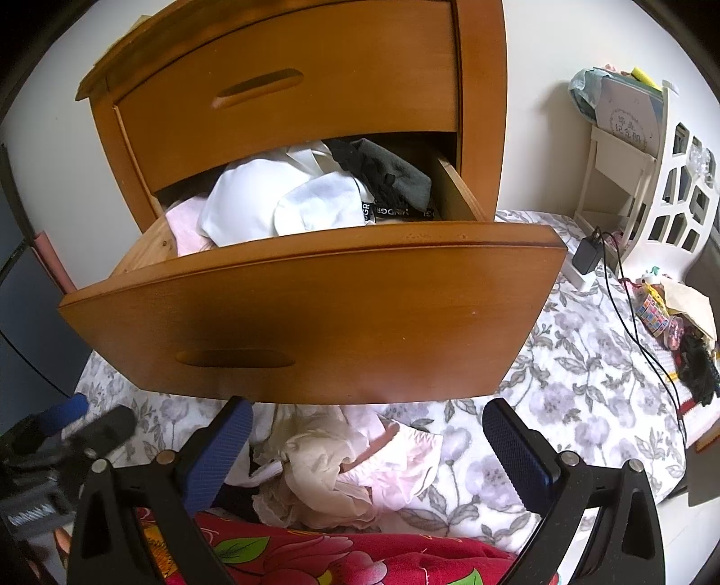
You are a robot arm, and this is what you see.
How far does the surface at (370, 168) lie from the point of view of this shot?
23 centimetres
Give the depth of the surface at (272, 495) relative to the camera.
24 centimetres
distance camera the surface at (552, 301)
41 centimetres
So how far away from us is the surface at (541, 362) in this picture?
34 centimetres
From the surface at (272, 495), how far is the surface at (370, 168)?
35 centimetres
